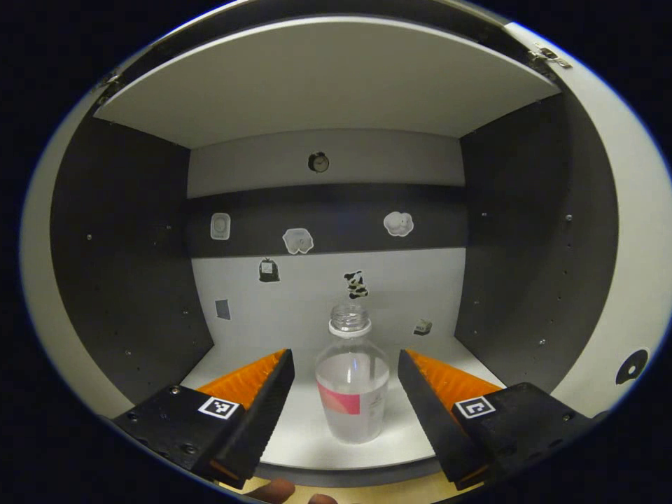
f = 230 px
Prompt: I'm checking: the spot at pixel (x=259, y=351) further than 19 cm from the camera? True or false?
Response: True

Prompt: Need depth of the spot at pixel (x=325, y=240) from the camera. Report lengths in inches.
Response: 13.2 in

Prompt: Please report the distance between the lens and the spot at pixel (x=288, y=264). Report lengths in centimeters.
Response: 34.0 cm

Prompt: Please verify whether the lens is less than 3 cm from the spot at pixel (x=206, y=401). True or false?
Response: False

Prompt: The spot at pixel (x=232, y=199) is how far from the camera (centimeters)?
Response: 32.9 cm

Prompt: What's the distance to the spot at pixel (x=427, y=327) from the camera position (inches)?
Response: 13.8 in

